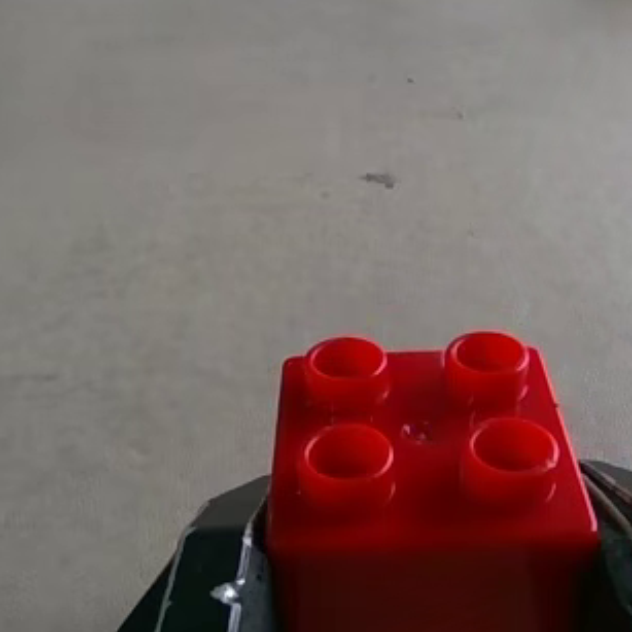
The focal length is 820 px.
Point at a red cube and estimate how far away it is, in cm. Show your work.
Pixel: (433, 536)
Endpoints: (266, 547), (597, 537)
Apparent size = sqrt((597 - 266)^2 + (547 - 537)^2) = 331 px
True size: about 3.0 cm
Distance from the camera = focal length * true size / apparent size = 820 * 3.0 / 331 = 7.4 cm
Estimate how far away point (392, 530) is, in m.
0.075
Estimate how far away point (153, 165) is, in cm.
19.8
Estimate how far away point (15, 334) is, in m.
0.158
